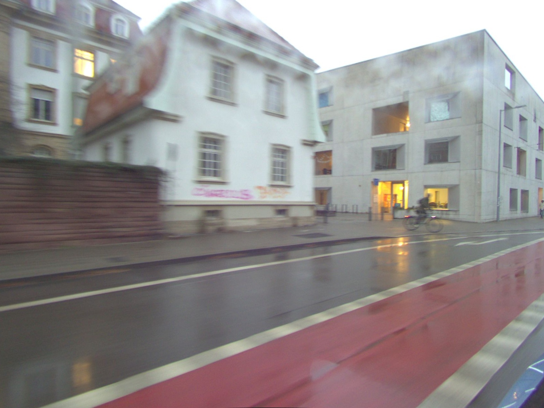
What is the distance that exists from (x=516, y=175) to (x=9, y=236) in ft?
118

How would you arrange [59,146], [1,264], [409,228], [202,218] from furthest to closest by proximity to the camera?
[59,146]
[409,228]
[202,218]
[1,264]

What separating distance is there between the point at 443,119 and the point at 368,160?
7218 mm

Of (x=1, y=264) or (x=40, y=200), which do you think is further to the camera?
(x=40, y=200)

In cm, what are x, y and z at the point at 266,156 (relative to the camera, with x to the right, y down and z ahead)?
(-27, -211, 1555)

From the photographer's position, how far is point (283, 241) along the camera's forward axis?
38.4 ft

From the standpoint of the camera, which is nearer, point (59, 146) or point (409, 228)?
point (409, 228)

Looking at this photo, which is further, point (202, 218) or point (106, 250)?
point (202, 218)

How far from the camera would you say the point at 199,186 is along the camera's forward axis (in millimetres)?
13312

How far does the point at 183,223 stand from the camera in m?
12.7

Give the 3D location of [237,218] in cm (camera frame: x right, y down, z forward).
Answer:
(-150, 57, 1441)

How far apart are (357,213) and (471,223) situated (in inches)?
368

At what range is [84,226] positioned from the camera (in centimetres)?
977

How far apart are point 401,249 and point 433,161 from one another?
19.8 meters

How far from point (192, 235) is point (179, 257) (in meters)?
3.90

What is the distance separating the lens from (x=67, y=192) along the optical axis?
9.33m

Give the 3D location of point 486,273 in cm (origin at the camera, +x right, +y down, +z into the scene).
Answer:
(1588, 497, 2519)

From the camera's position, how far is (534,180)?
35.0m

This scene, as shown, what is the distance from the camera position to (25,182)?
877 cm

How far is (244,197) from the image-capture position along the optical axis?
14.8 meters

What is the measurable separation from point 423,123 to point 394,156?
7.00m

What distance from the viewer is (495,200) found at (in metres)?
26.4

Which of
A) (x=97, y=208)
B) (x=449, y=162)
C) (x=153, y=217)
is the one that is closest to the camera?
(x=97, y=208)
